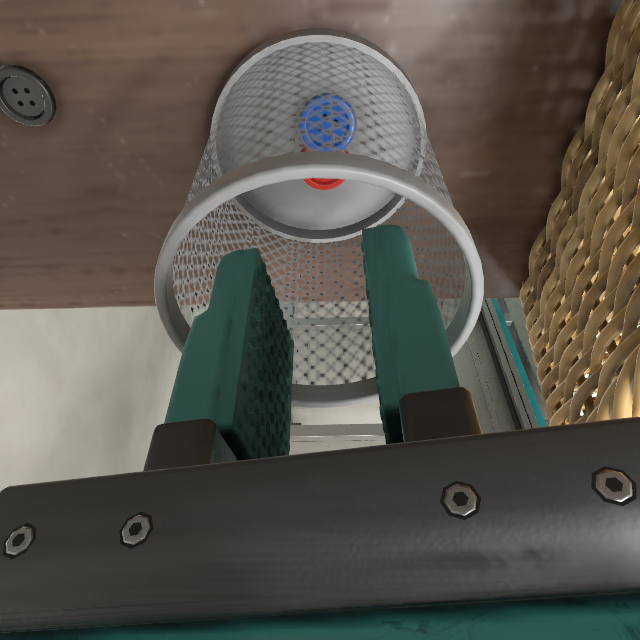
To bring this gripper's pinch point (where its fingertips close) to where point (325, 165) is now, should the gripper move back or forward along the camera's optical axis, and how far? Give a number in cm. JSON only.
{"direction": "back", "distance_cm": 3.7}

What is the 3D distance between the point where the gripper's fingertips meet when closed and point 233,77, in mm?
88

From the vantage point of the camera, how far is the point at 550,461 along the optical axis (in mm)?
61

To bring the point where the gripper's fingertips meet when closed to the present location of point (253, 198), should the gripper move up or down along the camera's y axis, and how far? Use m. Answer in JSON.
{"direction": "up", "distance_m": 0.045}

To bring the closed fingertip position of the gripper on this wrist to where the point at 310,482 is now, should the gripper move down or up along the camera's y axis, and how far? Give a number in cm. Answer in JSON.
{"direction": "down", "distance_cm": 2.9}

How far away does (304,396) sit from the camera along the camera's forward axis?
15.1 cm

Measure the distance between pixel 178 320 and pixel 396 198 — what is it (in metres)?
0.114

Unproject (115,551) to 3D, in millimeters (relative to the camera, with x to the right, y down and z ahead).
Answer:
(-27, 31, 64)

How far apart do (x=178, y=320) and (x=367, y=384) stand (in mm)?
60

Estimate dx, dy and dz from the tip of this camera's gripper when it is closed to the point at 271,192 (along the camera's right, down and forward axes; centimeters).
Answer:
(-2.2, -4.7, 7.3)

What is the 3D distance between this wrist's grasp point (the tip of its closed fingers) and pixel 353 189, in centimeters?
8.7

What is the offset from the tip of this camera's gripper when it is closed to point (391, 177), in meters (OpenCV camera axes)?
(0.013, -0.021, -0.035)

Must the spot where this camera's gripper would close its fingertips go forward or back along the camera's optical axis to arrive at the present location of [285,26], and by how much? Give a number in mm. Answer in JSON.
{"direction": "forward", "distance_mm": 32}

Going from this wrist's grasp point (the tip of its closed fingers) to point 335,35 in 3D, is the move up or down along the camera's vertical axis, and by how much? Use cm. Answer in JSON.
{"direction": "up", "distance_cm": 8.5}

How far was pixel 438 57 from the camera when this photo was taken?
6.69 inches

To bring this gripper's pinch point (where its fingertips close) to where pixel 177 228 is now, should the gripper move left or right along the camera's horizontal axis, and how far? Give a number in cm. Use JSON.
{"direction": "left", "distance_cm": 3.2}

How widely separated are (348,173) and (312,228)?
4.84 inches

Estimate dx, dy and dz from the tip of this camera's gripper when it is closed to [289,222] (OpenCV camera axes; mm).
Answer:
(-15, -36, 83)

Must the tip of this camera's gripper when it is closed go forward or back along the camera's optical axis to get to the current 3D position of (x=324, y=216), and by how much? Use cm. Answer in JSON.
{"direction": "forward", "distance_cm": 8.1}

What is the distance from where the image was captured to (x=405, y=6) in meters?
0.159
